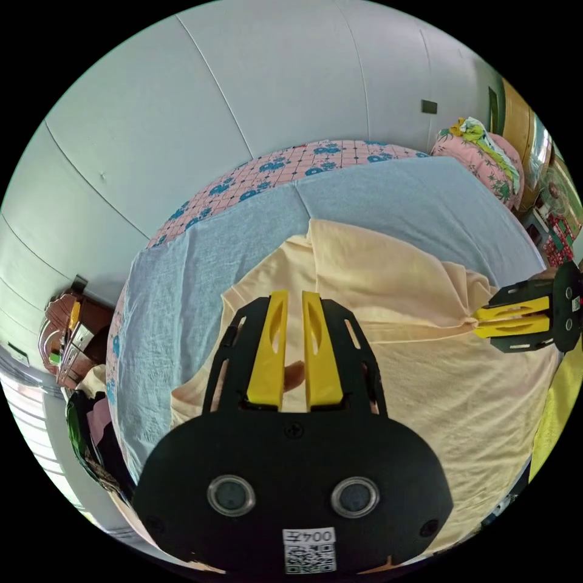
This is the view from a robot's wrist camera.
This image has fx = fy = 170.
Operator: In the actual world, the pink flowered bed cover @ (243,182) is how far from the grey-blue sheet @ (201,267)? Reply in plain English.
Robot: They're about 0.340 meters apart.
Operator: Estimate the distance between the camera and the pink flowered bed cover @ (243,182). Reply in plain English.
Robot: It's 0.481 meters away.
Operator: What distance is the grey-blue sheet @ (201,267) from the camera at? Reply in plain English.
Robot: Its depth is about 0.354 meters.
